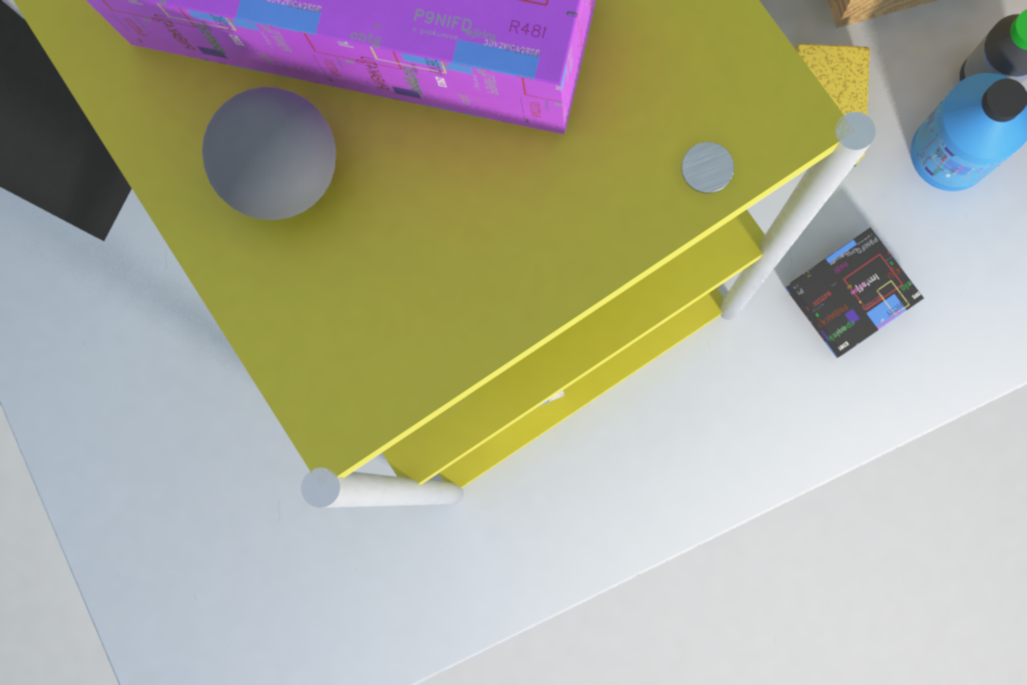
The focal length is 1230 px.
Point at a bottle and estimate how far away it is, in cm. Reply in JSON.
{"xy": [971, 131], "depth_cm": 95.2}
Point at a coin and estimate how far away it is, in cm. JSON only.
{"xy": [708, 167], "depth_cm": 54.7}
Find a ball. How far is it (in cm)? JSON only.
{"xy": [269, 153], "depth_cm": 50.6}
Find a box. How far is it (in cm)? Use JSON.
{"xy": [854, 293], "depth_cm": 102.7}
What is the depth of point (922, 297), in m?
1.023
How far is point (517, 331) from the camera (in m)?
0.545
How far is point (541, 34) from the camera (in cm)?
49.1
